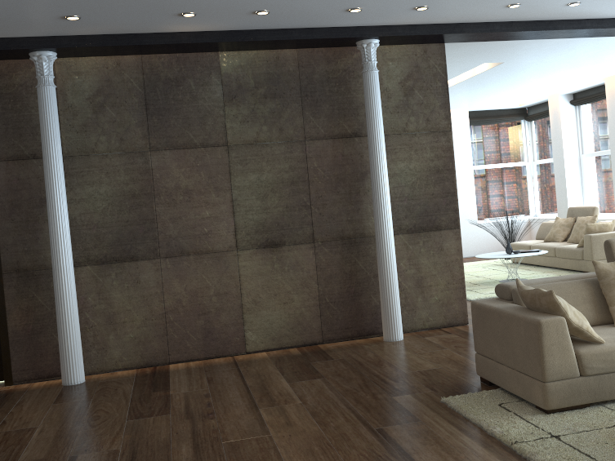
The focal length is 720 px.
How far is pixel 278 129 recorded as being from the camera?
700 centimetres

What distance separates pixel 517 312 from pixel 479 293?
4.95 metres

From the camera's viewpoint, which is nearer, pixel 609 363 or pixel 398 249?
pixel 609 363

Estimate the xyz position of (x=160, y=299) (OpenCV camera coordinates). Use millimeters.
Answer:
(-1368, 645, 6826)

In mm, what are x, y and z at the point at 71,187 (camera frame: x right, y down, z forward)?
(-2142, -395, 6657)

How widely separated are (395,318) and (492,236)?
8353 millimetres

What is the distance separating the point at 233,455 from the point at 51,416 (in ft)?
6.30

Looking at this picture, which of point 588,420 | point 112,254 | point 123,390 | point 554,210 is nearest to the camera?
point 588,420

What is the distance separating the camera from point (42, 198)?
6.61 meters

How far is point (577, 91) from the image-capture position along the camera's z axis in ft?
42.9

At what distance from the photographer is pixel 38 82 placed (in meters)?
6.34

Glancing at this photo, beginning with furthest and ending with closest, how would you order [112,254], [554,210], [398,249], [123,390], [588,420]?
[554,210], [398,249], [112,254], [123,390], [588,420]

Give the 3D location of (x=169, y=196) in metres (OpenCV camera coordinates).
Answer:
(-1.29, -0.32, 6.82)

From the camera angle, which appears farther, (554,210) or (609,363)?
(554,210)

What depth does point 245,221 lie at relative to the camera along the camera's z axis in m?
6.96

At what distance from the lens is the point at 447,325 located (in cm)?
738

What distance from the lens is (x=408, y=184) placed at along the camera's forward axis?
23.8 ft

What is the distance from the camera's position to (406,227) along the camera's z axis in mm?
7268

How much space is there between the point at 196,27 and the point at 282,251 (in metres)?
2.23

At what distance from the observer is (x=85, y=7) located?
214 inches

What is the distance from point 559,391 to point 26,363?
4650mm

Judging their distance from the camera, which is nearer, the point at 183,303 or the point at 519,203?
the point at 183,303

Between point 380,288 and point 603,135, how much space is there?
761 cm
